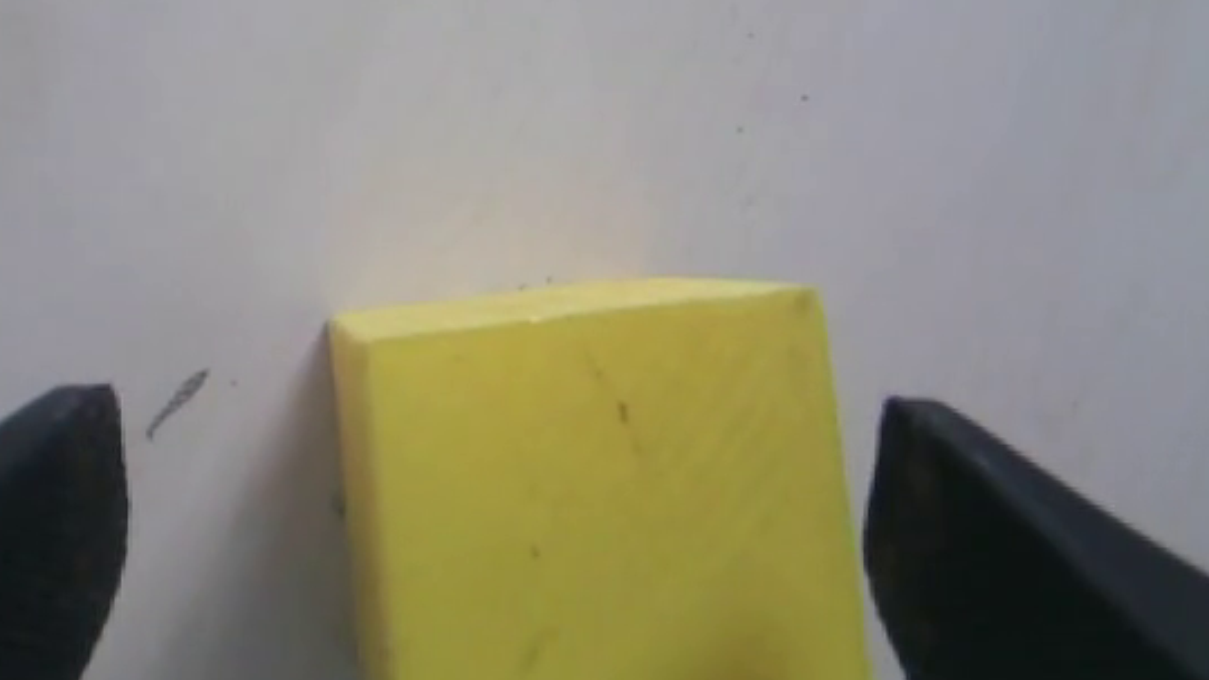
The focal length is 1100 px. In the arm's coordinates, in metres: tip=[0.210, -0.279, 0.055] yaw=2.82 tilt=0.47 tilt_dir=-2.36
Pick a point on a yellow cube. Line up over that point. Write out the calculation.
Yellow cube: pixel (595, 524)
Spot straight below the gripper: (497, 457)
Offset right in the picture ~ 0.012 m
Offset up in the picture ~ -0.009 m
Picture right, in the arm's axes = (cos(yaw), sin(yaw)) = (cos(2.82), sin(2.82)) = (-0.949, 0.316)
Picture up, in the arm's axes = (-sin(yaw), cos(yaw)) = (-0.316, -0.949)
Move = offset right * picture right + offset up * picture up = 0.012 * (-0.949, 0.316) + (-0.009) * (-0.316, -0.949) = (-0.009, 0.012) m
Goal = tip + move = (0.210, -0.279) + (-0.009, 0.012) = (0.201, -0.267) m
Distance to move = sqrt((-0.009)**2 + 0.012**2) = 0.015 m
Lined up already (within 0.02 m)? 0.015 < 0.02, so yes
